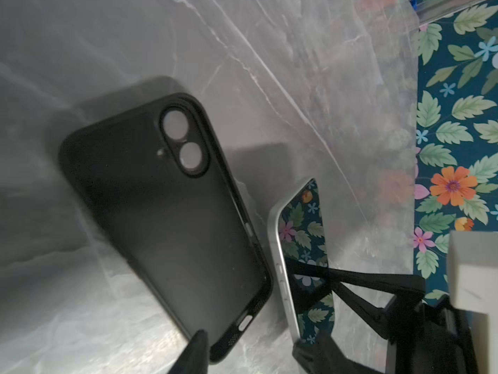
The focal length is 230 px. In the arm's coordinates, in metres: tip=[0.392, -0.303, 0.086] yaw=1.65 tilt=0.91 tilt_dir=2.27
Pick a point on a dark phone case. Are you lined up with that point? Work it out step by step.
Dark phone case: pixel (172, 217)
Going straight down, the gripper lands at: (174, 299)
Offset right in the picture ~ -0.003 m
Offset up in the picture ~ 0.047 m
Picture right, in the arm's axes = (cos(yaw), sin(yaw)) = (cos(1.65), sin(1.65)) = (-0.079, 0.997)
Picture up, in the arm's axes = (-sin(yaw), cos(yaw)) = (-0.997, -0.079)
Move = offset right * picture right + offset up * picture up = -0.003 * (-0.079, 0.997) + 0.047 * (-0.997, -0.079) = (-0.047, -0.007) m
Target = tip + move = (0.392, -0.303) + (-0.047, -0.007) = (0.345, -0.310) m
Length of the move = sqrt((-0.047)**2 + (-0.007)**2) = 0.048 m
Lined up (within 0.02 m)? 0.048 >= 0.02, so no
